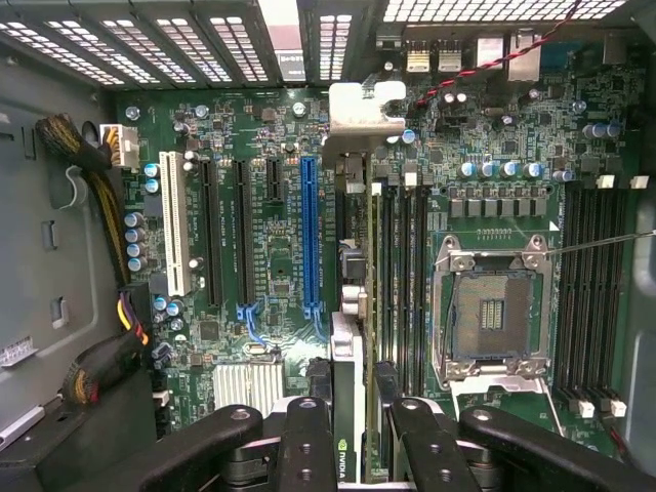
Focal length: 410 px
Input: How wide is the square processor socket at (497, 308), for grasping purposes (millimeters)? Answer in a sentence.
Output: To fit around the square processor socket at (497, 308), the fingers should spread 78 millimeters.
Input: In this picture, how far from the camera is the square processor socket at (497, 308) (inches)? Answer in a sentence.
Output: From where the picture was taken, the square processor socket at (497, 308) is about 10.3 inches away.
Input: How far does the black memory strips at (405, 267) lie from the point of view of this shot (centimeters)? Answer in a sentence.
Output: The black memory strips at (405, 267) sits 25.6 centimeters from the camera.
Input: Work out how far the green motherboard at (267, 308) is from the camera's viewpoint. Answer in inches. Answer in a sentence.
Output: The green motherboard at (267, 308) sits 10.2 inches from the camera.
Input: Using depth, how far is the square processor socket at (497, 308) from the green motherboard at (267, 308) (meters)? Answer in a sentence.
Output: The distance separating the square processor socket at (497, 308) and the green motherboard at (267, 308) is roughly 0.149 meters.
